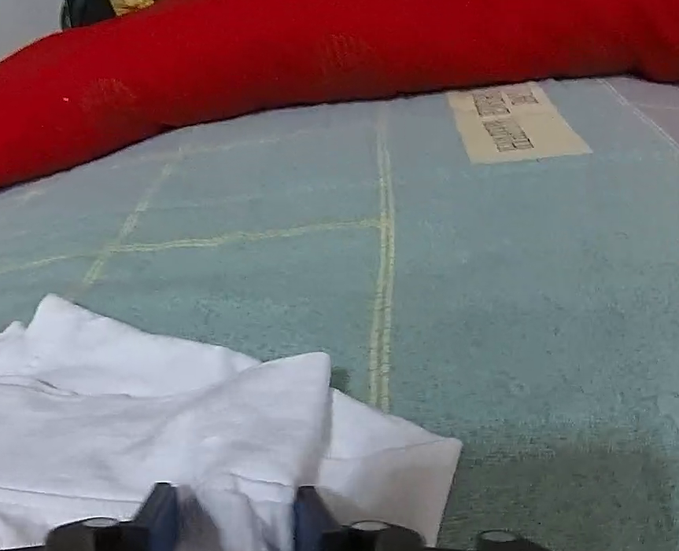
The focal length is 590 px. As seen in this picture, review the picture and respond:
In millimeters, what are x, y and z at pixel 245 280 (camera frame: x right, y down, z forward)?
(-42, 2, 261)

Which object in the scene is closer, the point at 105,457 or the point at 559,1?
the point at 105,457

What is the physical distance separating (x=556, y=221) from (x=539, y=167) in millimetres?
61

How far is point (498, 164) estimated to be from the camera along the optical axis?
0.317 meters

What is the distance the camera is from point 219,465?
140mm

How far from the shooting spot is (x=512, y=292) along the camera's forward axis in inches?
8.72

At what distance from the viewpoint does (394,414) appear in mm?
179

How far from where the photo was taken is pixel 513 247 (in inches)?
9.73

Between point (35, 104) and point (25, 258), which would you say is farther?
point (35, 104)

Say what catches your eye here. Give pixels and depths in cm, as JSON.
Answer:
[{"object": "white garment", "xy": [2, 453], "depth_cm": 17.4}]

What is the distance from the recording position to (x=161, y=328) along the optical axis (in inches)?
9.50

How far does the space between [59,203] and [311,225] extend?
0.231 m

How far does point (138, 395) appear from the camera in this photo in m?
0.199

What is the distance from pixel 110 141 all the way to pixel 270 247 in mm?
266

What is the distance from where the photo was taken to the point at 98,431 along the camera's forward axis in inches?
7.07

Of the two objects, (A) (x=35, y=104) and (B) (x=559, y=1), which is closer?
(B) (x=559, y=1)

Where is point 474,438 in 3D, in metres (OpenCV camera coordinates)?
(0.041, 0.047, 0.166)

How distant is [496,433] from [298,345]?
83 mm
